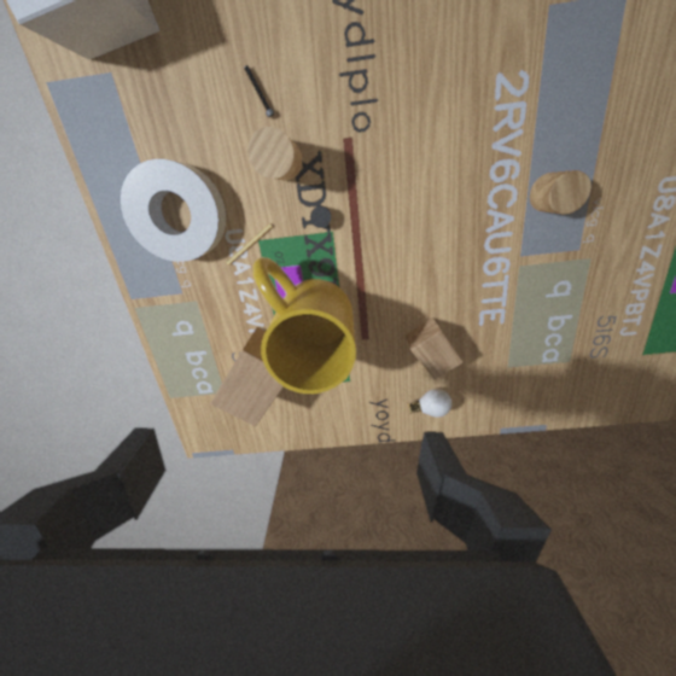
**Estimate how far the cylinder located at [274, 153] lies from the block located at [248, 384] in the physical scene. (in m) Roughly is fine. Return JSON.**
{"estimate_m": 0.17}

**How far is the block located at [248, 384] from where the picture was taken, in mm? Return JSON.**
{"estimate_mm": 268}

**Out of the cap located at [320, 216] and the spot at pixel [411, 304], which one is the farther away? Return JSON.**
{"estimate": "spot at pixel [411, 304]"}

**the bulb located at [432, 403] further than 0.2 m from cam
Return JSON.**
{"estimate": true}

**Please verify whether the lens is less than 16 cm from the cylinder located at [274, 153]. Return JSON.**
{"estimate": false}

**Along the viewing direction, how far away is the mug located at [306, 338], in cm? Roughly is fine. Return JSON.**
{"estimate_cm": 30}

